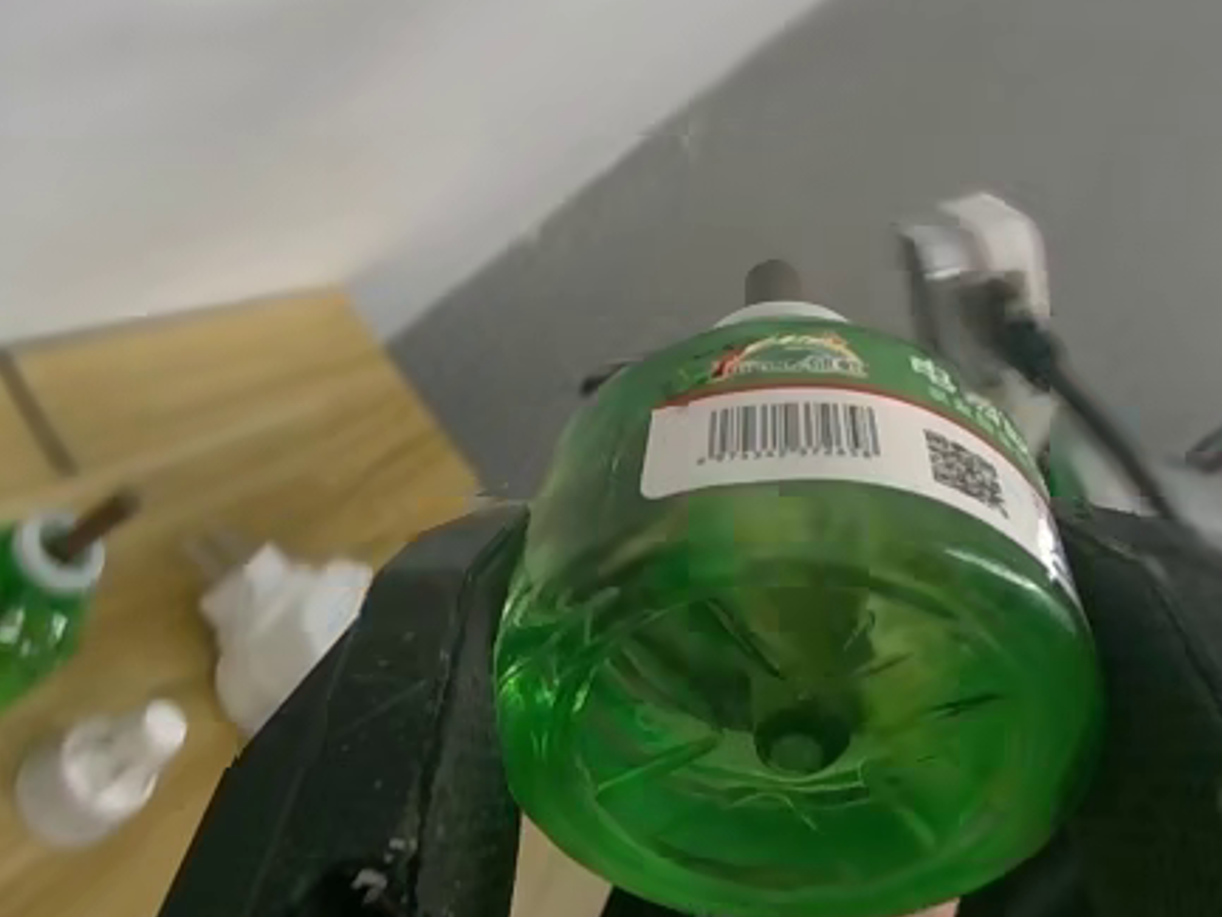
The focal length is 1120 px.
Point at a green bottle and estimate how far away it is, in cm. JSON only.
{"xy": [800, 622], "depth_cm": 7.3}
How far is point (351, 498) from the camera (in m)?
0.483
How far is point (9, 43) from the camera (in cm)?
24.7
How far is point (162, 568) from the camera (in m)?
0.366
